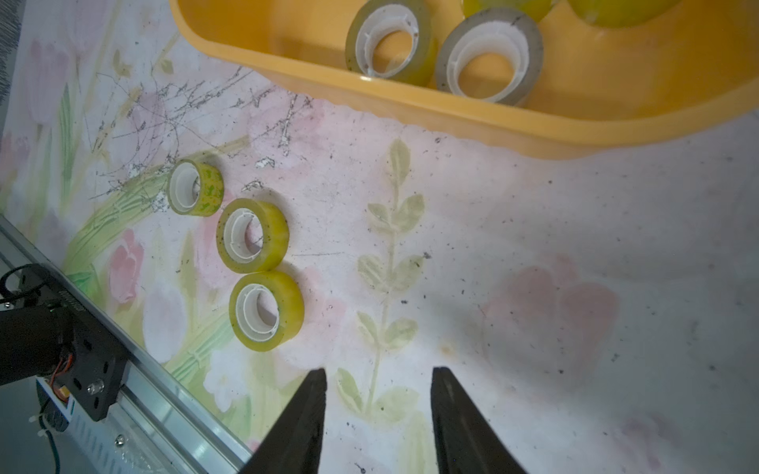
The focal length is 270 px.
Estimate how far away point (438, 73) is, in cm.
13.2
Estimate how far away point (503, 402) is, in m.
0.137
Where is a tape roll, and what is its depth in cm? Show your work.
Pixel: (383, 17)
Edges: (348, 33), (435, 44)
Size in the image = √((435 − 348)² + (44 − 33)²) = 88 px
Actual size ≈ 5.0 cm
Depth = focal length × actual size / size in the image = 270 × 5.0 / 88 = 15.3 cm
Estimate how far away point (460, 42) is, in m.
0.129
